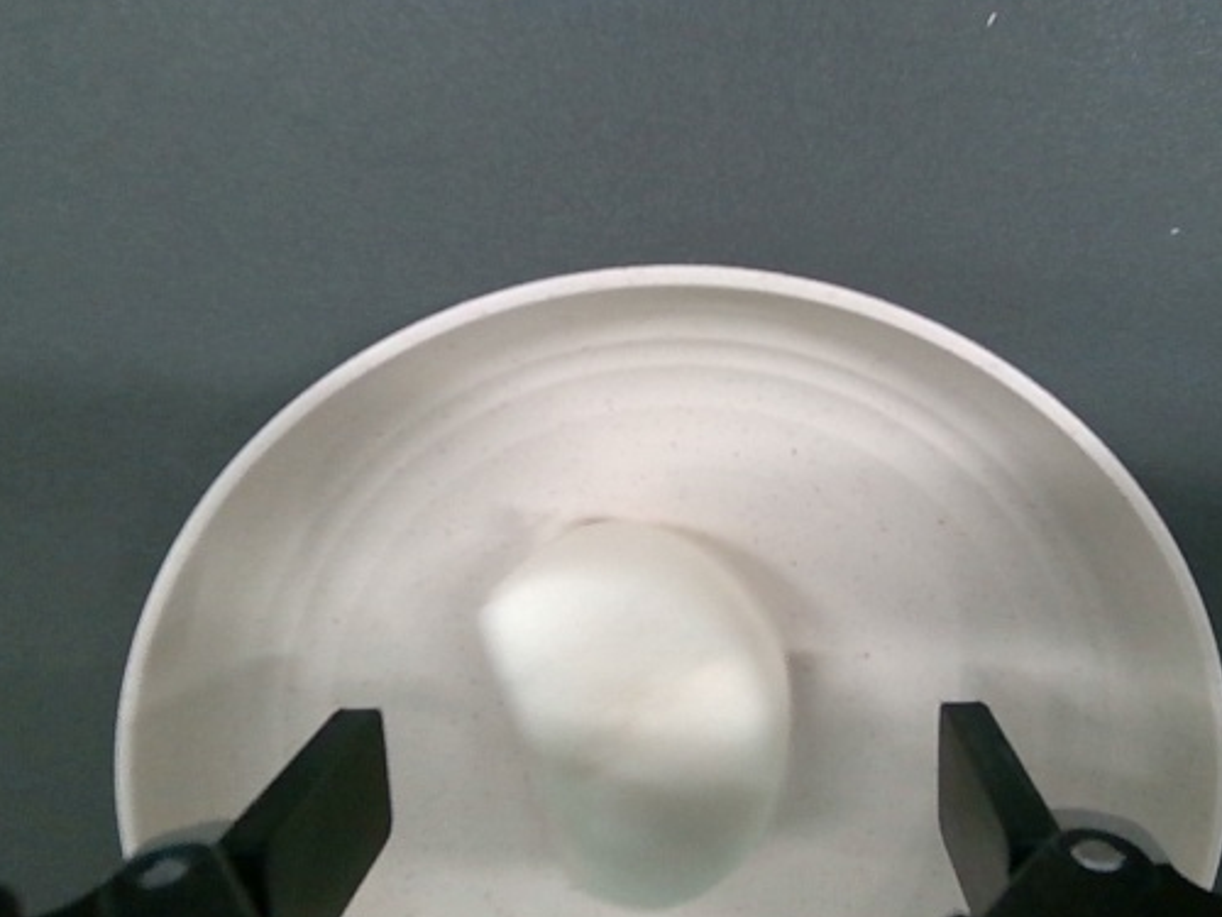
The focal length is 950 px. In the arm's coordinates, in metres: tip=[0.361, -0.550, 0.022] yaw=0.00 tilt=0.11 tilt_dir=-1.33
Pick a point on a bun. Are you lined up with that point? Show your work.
Bun: pixel (646, 703)
Where the gripper would land: (670, 709)
Gap right in the picture ≈ -0.005 m
Gap up in the picture ≈ 0.001 m
Picture right, in the arm's axes = (cos(yaw), sin(yaw)) = (cos(0.00), sin(0.00)) = (1.000, 0.000)
Picture up, in the arm's axes = (-sin(yaw), cos(yaw)) = (0.000, 1.000)
Move = gap right * picture right + gap up * picture up = -0.005 * (1.000, 0.000) + 0.001 * (0.000, 1.000) = (-0.005, 0.001) m
Target = tip + move = (0.361, -0.550) + (-0.005, 0.001) = (0.356, -0.549) m
Distance to move = sqrt((-0.005)^2 + 0.001^2) = 0.005 m
Lined up (within 0.02 m)? 0.005 < 0.02, so yes
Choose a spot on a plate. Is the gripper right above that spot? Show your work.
Plate: pixel (673, 301)
Where the gripper would land: (670, 709)
Gap right in the picture ≈ 0.003 m
Gap up in the picture ≈ 0.079 m
Picture right, in the arm's axes = (cos(yaw), sin(yaw)) = (cos(0.00), sin(0.00)) = (1.000, 0.000)
Picture up, in the arm's axes = (-sin(yaw), cos(yaw)) = (0.000, 1.000)
Move = gap right * picture right + gap up * picture up = 0.003 * (1.000, 0.000) + 0.079 * (0.000, 1.000) = (0.003, 0.079) m
Target = tip + move = (0.361, -0.550) + (0.003, 0.079) = (0.364, -0.471) m
Distance to move = sqrt(0.003^2 + 0.079^2) = 0.079 m
Lined up (within 0.02 m)? 0.079 >= 0.02, so no
